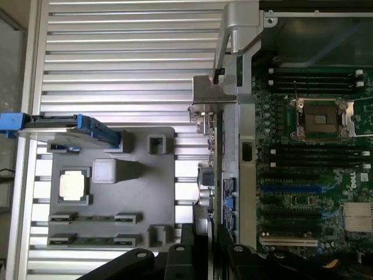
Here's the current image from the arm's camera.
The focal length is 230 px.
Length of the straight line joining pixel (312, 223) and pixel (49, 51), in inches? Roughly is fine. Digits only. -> 22
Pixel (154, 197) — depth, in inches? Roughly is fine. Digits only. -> 16
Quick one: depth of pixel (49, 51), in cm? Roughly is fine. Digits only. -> 44
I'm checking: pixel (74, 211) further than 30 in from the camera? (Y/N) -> N
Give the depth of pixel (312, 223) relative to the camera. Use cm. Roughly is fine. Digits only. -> 37
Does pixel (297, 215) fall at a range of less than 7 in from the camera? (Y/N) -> N
